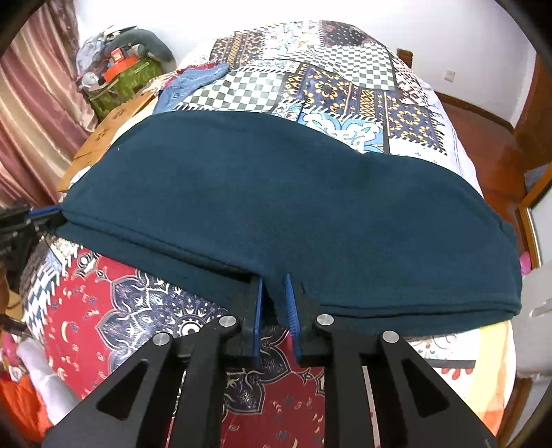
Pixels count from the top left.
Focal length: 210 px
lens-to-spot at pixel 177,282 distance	4 inches
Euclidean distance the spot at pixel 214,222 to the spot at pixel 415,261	5 inches
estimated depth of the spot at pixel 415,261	5 inches
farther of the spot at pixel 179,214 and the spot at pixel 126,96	The spot at pixel 126,96
